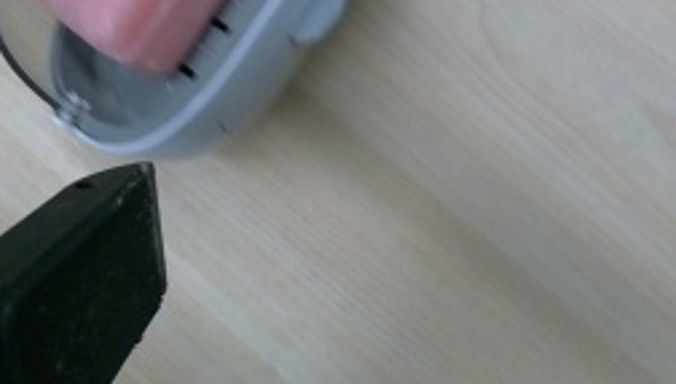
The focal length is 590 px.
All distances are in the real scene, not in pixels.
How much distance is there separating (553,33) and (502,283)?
0.088 m

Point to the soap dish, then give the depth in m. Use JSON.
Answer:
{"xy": [253, 46], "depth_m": 0.150}

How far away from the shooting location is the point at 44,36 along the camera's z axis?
18.3 cm

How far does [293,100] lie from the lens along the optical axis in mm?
209

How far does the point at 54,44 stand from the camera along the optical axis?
179mm

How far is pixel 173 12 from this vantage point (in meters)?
0.153

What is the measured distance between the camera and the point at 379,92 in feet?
0.670

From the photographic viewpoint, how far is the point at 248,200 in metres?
0.211

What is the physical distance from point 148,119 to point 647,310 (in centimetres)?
16.9

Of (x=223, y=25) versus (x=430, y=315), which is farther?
(x=430, y=315)

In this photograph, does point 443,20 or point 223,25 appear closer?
point 223,25

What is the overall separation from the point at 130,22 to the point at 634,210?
0.166 meters

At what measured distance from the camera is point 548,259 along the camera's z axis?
7.68 inches

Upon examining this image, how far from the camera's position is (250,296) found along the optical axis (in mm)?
210

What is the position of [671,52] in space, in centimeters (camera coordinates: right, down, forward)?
(11.5, -4.8, 19.0)

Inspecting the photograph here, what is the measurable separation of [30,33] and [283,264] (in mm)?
110

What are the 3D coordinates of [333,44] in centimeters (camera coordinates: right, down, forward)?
(-0.1, -5.3, 20.7)
